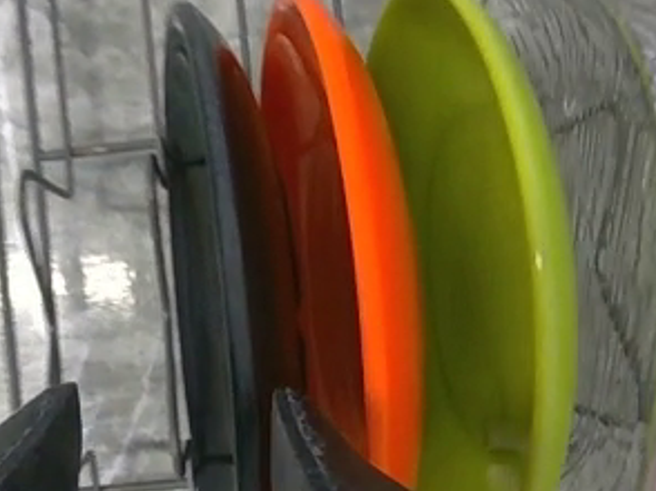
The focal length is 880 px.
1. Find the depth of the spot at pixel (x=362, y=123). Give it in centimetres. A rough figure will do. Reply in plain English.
That's 16 centimetres.
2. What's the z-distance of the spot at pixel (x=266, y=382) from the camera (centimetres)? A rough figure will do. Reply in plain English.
The camera is 17 centimetres from the spot at pixel (x=266, y=382).
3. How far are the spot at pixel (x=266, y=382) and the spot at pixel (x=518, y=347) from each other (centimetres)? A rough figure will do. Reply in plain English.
My estimate is 5 centimetres.
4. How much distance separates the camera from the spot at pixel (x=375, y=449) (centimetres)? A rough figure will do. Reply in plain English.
I'd say 16 centimetres.
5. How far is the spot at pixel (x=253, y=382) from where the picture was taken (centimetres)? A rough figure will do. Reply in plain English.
16 centimetres, roughly.
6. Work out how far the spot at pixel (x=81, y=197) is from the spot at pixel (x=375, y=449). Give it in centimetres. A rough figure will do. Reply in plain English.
I'd say 18 centimetres.
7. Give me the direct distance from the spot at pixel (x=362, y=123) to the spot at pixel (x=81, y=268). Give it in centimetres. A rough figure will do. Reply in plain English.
~16 centimetres
